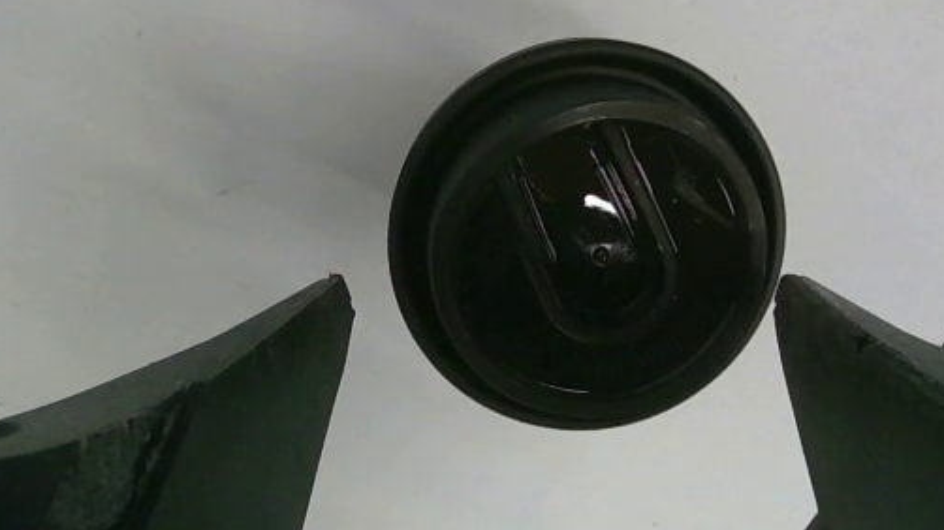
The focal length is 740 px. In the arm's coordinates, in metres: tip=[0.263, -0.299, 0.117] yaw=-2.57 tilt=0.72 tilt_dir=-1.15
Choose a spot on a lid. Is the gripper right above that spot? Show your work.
Lid: pixel (587, 233)
Going straight down, the gripper lands at: (558, 292)
Error right in the image ≈ 0.005 m
Error up in the image ≈ 0.012 m
Image right, in the arm's axes = (cos(yaw), sin(yaw)) = (cos(-2.57), sin(-2.57)) = (-0.841, -0.541)
Image up, in the arm's axes = (-sin(yaw), cos(yaw)) = (0.541, -0.841)
Move = error right × image right + error up × image up = 0.005 × (-0.841, -0.541) + 0.012 × (0.541, -0.841) = (0.002, -0.013) m
Target = tip + move = (0.263, -0.299) + (0.002, -0.013) = (0.265, -0.312) m
Distance to move = √(0.002² + (-0.013)²) = 0.013 m
Lined up (within 0.02 m)? 0.013 < 0.02, so yes
